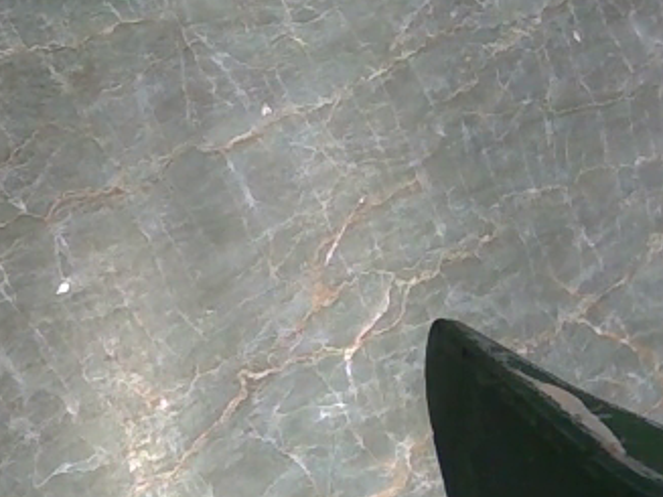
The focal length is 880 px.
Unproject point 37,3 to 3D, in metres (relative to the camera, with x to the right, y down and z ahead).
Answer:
(-0.104, -0.087, 0.297)

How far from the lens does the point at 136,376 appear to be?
318mm

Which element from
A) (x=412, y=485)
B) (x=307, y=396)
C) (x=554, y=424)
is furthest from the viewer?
(x=412, y=485)

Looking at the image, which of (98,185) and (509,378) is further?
(98,185)

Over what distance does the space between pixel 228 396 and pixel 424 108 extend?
149 mm

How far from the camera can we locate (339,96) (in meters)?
0.363

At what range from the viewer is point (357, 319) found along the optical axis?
36.9 cm

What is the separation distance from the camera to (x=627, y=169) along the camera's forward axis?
1.474 ft

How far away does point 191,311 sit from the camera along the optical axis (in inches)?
12.98

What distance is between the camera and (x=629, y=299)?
450mm

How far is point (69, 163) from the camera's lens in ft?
0.998

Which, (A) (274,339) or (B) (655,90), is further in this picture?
(B) (655,90)

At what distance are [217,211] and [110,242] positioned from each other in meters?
0.045

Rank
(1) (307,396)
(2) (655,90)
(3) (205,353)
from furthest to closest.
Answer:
(2) (655,90) > (1) (307,396) > (3) (205,353)

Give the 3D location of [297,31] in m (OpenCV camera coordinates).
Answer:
(-0.015, -0.087, 0.353)

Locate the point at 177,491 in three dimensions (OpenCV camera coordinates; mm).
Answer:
(-59, 92, 328)

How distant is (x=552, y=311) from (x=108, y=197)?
217mm

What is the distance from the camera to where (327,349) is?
1.185ft

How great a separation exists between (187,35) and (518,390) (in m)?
0.246

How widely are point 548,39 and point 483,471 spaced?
0.330 metres

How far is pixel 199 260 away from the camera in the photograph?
331 millimetres

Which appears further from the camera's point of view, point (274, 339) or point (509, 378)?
point (274, 339)

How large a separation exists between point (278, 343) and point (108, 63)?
127 millimetres
